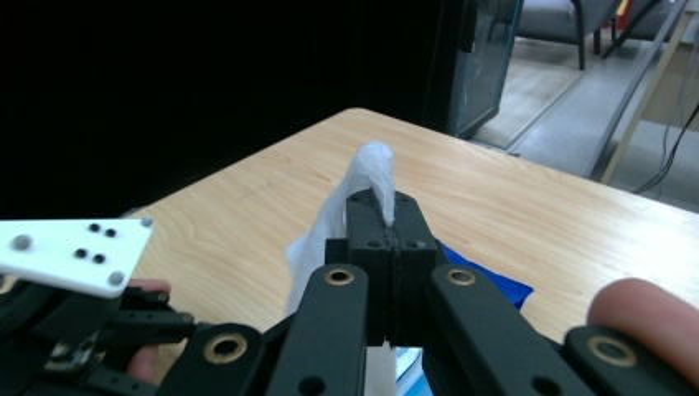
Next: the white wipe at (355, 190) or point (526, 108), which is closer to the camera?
the white wipe at (355, 190)
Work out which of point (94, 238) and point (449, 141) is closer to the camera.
point (94, 238)
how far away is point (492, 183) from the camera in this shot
420 mm
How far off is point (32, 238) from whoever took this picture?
142 mm
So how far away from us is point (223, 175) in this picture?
448 mm
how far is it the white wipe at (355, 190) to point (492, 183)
339 mm
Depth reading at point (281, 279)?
313 mm
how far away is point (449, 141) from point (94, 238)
443 mm
